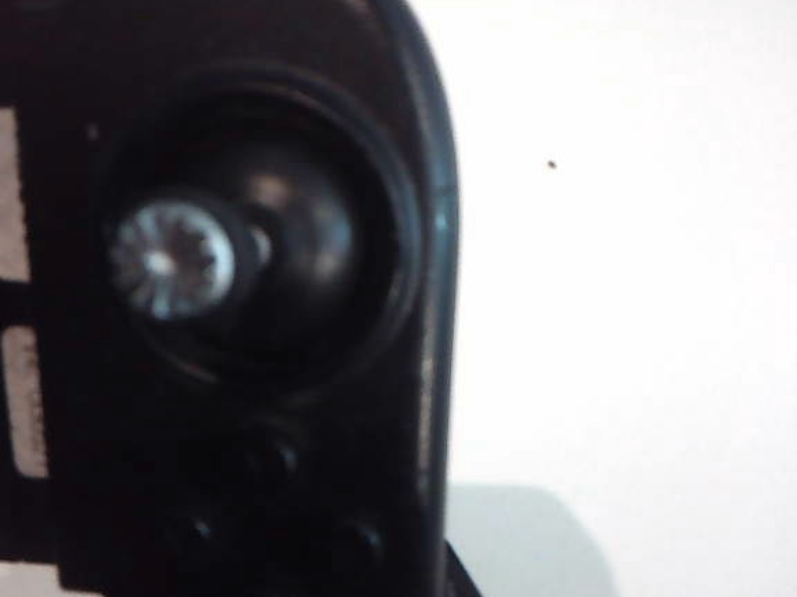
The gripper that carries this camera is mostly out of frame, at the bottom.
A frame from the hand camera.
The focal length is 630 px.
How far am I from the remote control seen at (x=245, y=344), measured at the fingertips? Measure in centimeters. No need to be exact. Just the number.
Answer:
4
